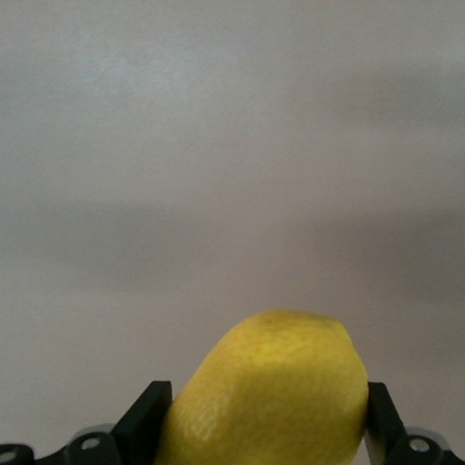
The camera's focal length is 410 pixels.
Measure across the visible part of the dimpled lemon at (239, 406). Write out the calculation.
Physical span ~ 6.5 cm
Endpoints: (171, 406), (366, 406)
Apparent span = 366 - 171 = 195 px
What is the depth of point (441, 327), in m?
0.353
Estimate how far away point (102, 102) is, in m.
0.290
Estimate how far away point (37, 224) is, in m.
0.327
